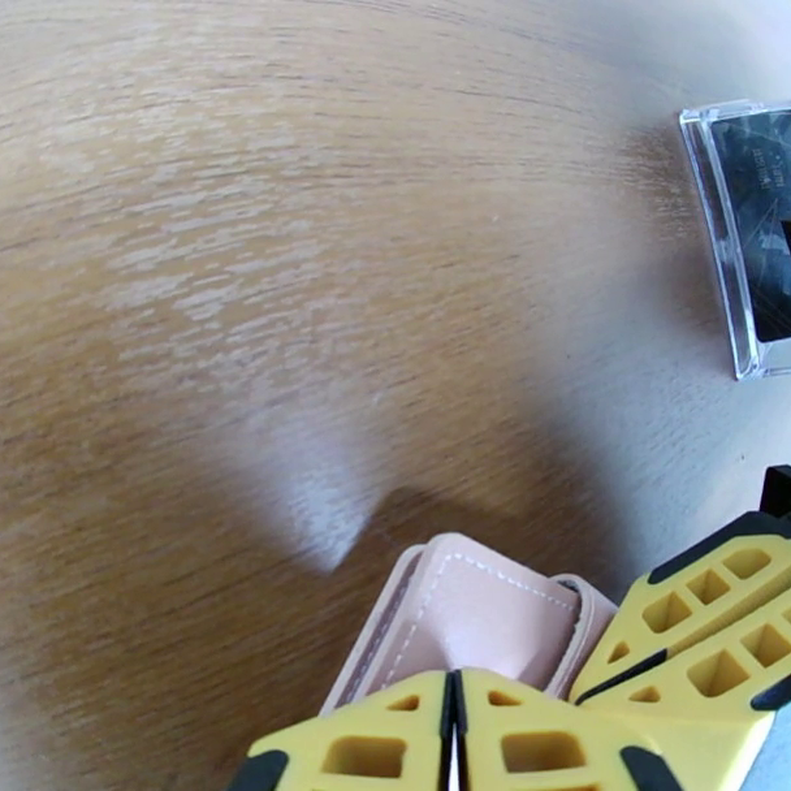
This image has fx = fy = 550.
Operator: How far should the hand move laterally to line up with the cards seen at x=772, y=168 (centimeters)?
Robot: Roughly 10.8 centimeters right.
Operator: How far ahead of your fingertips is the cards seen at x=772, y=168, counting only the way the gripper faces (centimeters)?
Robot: Approx. 11.8 centimeters.
